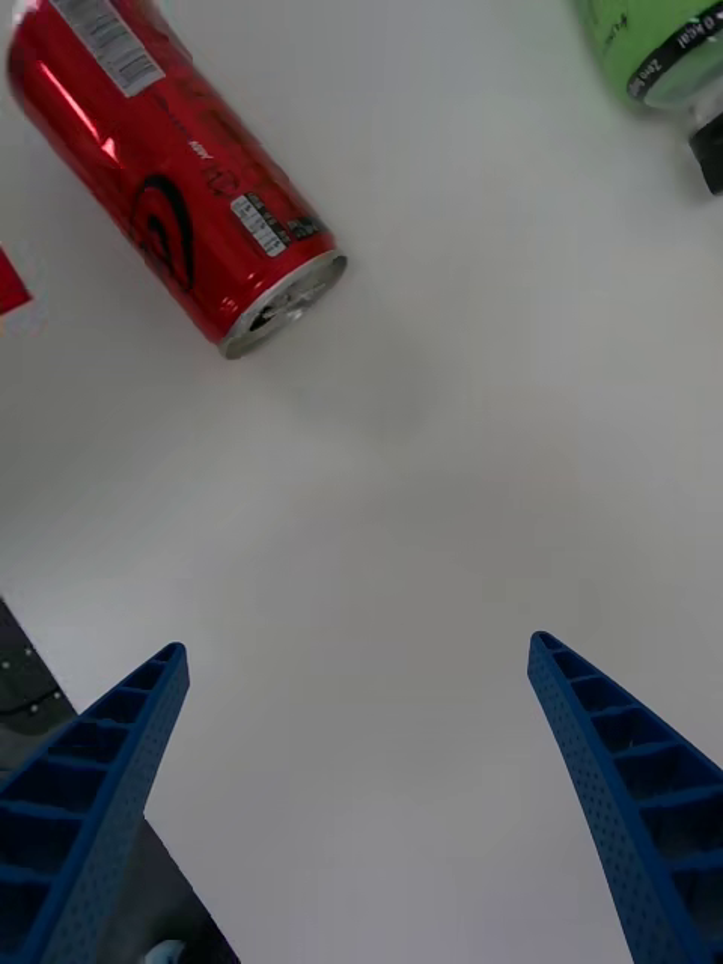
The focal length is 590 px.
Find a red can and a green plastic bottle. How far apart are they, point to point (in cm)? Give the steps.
Red can: pixel (116, 95), depth ~ 15.9 cm
Green plastic bottle: pixel (669, 54), depth ~ 17.9 cm
Offset in the image plane ~ 16.3 cm
Depth offset = 17.9 - 15.9 = 2.0 cm
Distance = sqrt(offset in the image plane**2 + depth offset**2) = sqrt(16.3**2 + 2.0**2) = 16.4 cm
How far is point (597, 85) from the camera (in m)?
0.217
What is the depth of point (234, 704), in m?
0.229
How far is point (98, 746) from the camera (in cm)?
11.6
